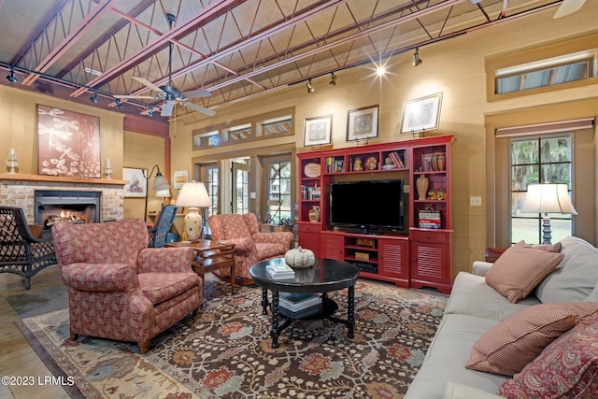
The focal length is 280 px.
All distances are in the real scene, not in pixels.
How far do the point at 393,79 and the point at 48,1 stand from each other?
4569mm

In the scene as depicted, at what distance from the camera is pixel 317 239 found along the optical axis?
459 cm

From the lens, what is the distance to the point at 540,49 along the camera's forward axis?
3322mm

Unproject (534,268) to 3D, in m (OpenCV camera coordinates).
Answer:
(1.60, 0.47, 1.93)

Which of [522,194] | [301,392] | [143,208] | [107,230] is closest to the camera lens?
[301,392]

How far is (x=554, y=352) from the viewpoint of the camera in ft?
2.83

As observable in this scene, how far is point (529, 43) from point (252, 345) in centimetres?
441

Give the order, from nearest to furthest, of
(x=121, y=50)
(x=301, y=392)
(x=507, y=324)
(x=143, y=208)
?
1. (x=507, y=324)
2. (x=301, y=392)
3. (x=121, y=50)
4. (x=143, y=208)

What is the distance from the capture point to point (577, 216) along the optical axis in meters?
3.18

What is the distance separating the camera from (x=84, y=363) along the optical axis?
1.96 m

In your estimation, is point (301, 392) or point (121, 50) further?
point (121, 50)

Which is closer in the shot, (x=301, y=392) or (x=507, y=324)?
(x=507, y=324)

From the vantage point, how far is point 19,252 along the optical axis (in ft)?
12.0

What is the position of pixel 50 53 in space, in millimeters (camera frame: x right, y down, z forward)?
(-3335, -1960, 3828)

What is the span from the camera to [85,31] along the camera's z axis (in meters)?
3.23

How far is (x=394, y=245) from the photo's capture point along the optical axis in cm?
384

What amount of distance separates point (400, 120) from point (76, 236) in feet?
13.3

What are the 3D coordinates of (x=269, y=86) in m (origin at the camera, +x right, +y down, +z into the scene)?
(-0.59, -2.26, 5.70)

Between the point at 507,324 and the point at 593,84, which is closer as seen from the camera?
the point at 507,324

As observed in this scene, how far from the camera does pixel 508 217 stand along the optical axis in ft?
11.8

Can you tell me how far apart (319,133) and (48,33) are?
421 centimetres

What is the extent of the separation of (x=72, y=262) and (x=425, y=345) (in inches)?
112

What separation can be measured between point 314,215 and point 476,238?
7.57ft
